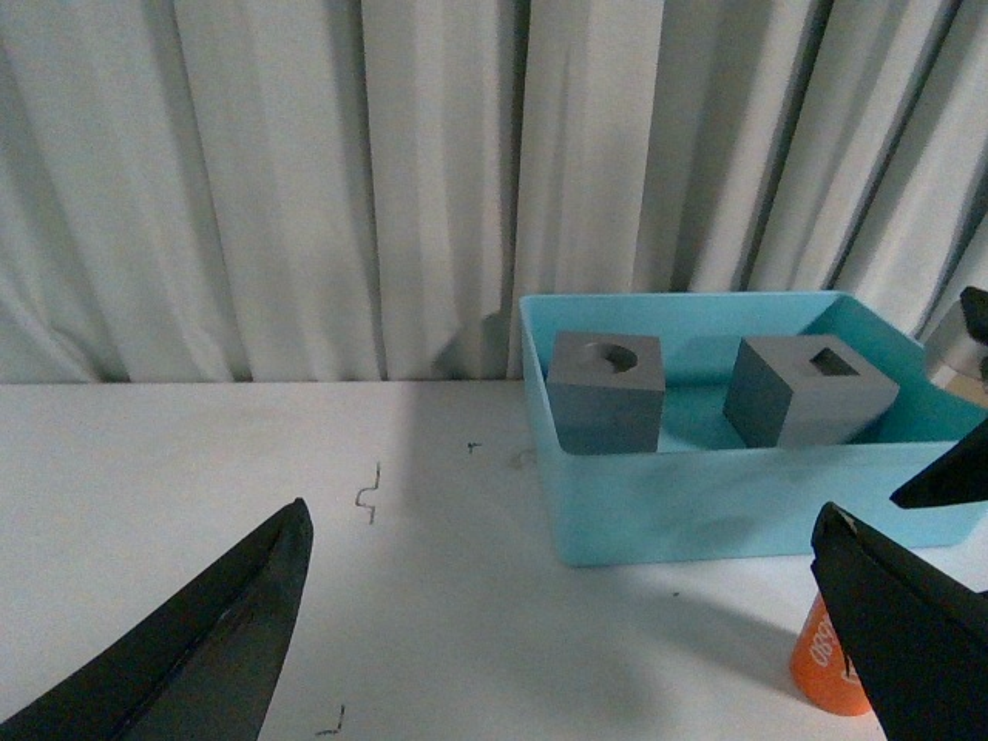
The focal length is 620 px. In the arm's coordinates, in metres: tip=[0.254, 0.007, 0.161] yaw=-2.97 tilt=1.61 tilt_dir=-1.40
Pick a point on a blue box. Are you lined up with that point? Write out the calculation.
Blue box: at (704, 497)
Where the gripper would land if lowered straight down: below the picture
Error right in the picture ~ 0.132 m
Error up in the picture ~ 0.229 m
Picture right, in the arm's axes = (cos(yaw), sin(yaw)) = (cos(-2.97), sin(-2.97)) = (-0.985, -0.171)
Picture up, in the arm's axes = (-sin(yaw), cos(yaw)) = (0.171, -0.985)
Move = error right * picture right + error up * picture up = 0.132 * (-0.985, -0.171) + 0.229 * (0.171, -0.985) = (-0.091, -0.248) m
New position = tip + move = (0.254, 0.007) + (-0.091, -0.248) = (0.163, -0.241) m
Length of the move = sqrt((-0.091)**2 + (-0.248)**2) = 0.264 m
Lined up (within 0.02 m)? 0.264 >= 0.02, so no
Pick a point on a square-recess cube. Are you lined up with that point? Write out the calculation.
Square-recess cube: at (800, 389)
Where the gripper would land if lowered straight down: below the picture
Error right in the picture ~ 0.230 m
Error up in the picture ~ 0.327 m
Picture right, in the arm's axes = (cos(yaw), sin(yaw)) = (cos(-2.97), sin(-2.97)) = (-0.985, -0.171)
Picture up, in the arm's axes = (-sin(yaw), cos(yaw)) = (0.171, -0.985)
Move = error right * picture right + error up * picture up = 0.230 * (-0.985, -0.171) + 0.327 * (0.171, -0.985) = (-0.171, -0.361) m
New position = tip + move = (0.254, 0.007) + (-0.171, -0.361) = (0.083, -0.354) m
Length of the move = sqrt((-0.171)**2 + (-0.361)**2) = 0.399 m
Lined up (within 0.02 m)? 0.399 >= 0.02, so no
